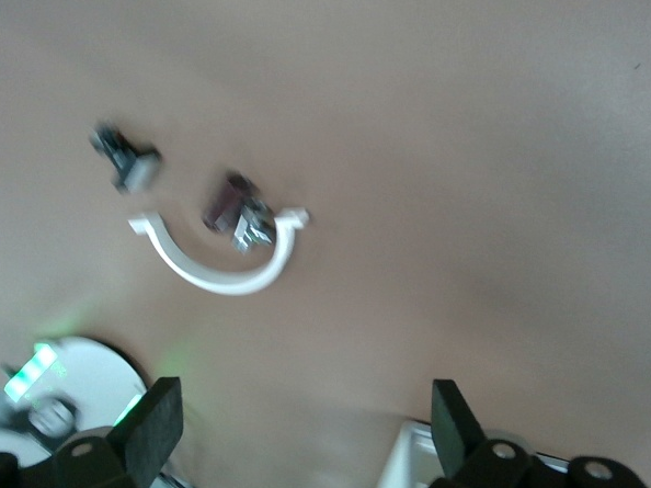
Report the point-to-point distance between the spot at pixel x=295, y=279 and the spot at pixel x=163, y=213. Use centimetres. Tell me briefly.
About 16 cm.
From where this photo was taken, how far away is the spot at pixel x=426, y=360, in centimetres? Tell me briefly.
Roughly 51 cm.
what depth is the spot at pixel x=650, y=249 at
Use centimetres. Tell me briefly.
Looks like 39 cm.
20 cm — is the spot at pixel x=616, y=178 closer than that to the camera?
No
For this image, determine the depth of the spot at pixel x=420, y=485. Use centimetres. Tell me briefly.
Its depth is about 50 cm.
Ranking the spot at pixel x=278, y=435 and the spot at pixel x=295, y=279 by distance from the camera, which comes out farther? Tell me briefly.
It's the spot at pixel x=278, y=435.
Estimate the distance that separates the spot at pixel x=420, y=485 and the spot at pixel x=278, y=435. Use centimetres. Tell me briefly.
Roughly 23 cm.
How far is the spot at pixel x=163, y=213 from me, looking through this camera, in centimetres? Tell me briefly.
The spot at pixel x=163, y=213 sits about 48 cm away.
